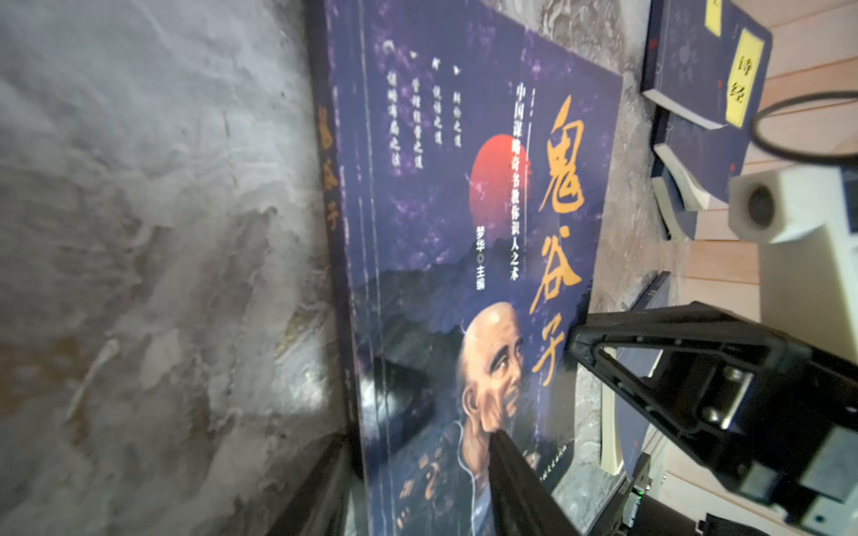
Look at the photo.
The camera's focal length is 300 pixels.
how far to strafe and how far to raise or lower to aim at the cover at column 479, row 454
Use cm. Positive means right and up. +2.5, -3.4
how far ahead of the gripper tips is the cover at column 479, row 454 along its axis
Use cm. 1.9
